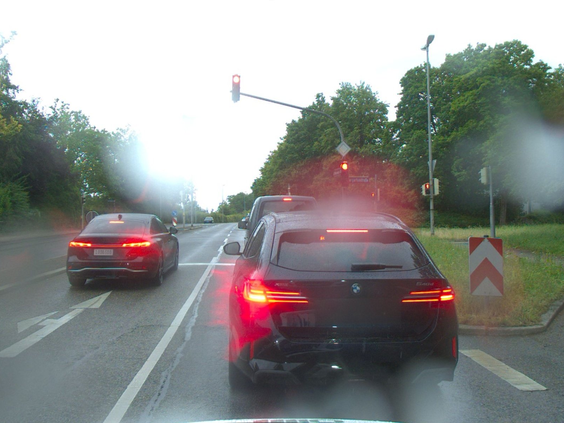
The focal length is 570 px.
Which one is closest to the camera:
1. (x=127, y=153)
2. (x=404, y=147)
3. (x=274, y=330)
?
(x=274, y=330)

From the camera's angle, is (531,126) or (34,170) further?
(34,170)

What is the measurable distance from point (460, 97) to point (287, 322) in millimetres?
44586

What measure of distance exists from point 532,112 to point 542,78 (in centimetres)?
2557

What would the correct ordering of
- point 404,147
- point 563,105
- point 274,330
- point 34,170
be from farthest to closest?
point 404,147
point 34,170
point 563,105
point 274,330

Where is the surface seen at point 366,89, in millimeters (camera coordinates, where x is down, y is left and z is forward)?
(-12349, -8966, 60419)

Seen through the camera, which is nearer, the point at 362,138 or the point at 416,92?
the point at 416,92

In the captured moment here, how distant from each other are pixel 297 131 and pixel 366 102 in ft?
34.5

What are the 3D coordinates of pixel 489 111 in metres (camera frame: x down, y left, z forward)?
(-7.01, -15.19, 42.08)

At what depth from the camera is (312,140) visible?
68.0 metres

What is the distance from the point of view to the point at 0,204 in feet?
108

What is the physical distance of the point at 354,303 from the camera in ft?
13.5

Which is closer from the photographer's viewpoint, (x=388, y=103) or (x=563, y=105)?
(x=563, y=105)

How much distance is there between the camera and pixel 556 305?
8.55 metres

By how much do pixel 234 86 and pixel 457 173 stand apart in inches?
1158

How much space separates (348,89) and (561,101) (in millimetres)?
43346

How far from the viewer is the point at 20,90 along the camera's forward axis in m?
37.7

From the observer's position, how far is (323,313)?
4127mm

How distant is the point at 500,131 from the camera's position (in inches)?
777

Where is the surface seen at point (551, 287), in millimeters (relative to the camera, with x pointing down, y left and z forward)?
(1094, -4046, 8661)

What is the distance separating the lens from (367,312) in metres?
4.17

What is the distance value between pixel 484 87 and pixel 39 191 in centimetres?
3293

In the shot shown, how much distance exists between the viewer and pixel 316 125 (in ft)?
218
